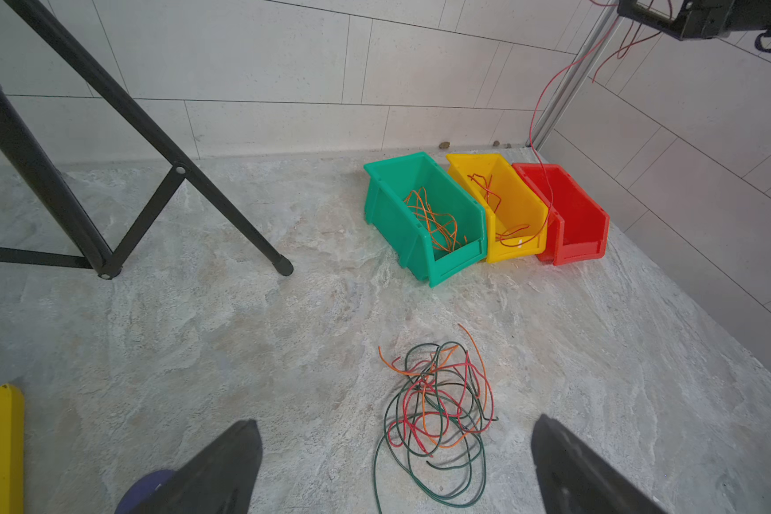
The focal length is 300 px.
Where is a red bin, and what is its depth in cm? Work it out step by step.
Location: (577, 237)
Opposite edges: (553, 164), (579, 261)
Apparent size = sqrt((579 - 553)**2 + (261 - 164)**2) = 100 px
Real size ~ 18.4 cm
Depth = focal length * real size / apparent size = 300 * 18.4 / 100 = 55.2 cm
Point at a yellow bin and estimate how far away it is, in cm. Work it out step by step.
Location: (514, 206)
Opposite edges: (482, 154), (526, 255)
Apparent size = sqrt((526 - 482)**2 + (255 - 154)**2) = 110 px
Real size ~ 18.4 cm
Depth = focal length * real size / apparent size = 300 * 18.4 / 110 = 50.2 cm
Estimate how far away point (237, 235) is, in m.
0.387
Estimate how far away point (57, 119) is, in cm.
36.7
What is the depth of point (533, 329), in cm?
41.7
